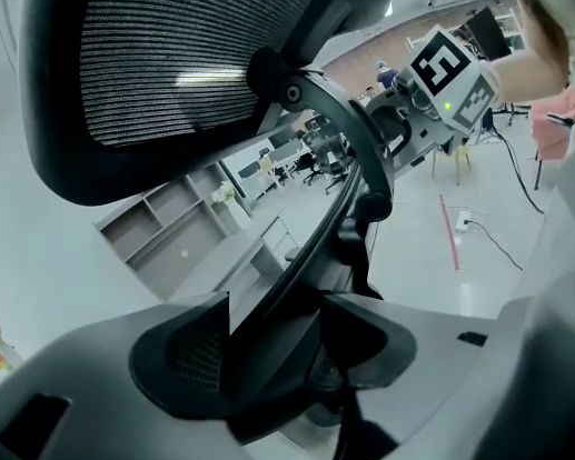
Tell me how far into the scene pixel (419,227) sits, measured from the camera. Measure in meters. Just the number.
1.24
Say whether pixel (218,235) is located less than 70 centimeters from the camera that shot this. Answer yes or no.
no
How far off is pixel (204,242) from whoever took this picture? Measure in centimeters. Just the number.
112
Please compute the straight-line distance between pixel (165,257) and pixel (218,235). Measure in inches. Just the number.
16
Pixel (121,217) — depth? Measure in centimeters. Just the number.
71
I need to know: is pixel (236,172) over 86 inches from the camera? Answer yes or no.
yes
